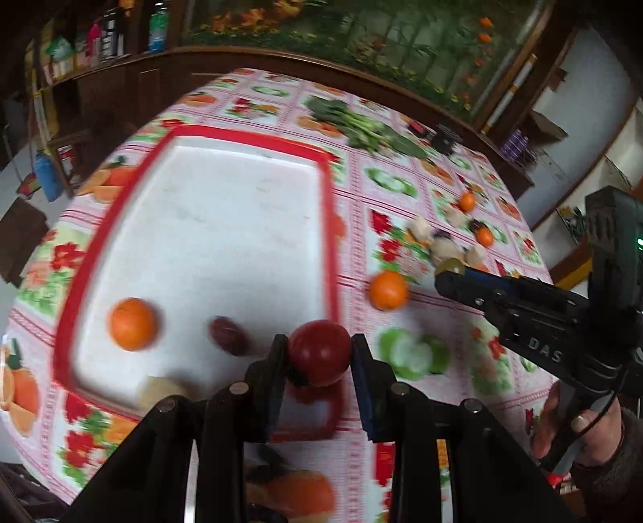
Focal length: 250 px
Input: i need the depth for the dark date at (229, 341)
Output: About 0.144 m
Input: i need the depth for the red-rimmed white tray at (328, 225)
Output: About 0.219 m
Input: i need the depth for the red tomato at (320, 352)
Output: About 0.097 m
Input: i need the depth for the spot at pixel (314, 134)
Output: About 0.347 m
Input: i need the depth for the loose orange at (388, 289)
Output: About 0.195 m
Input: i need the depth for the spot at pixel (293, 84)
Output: About 0.456 m
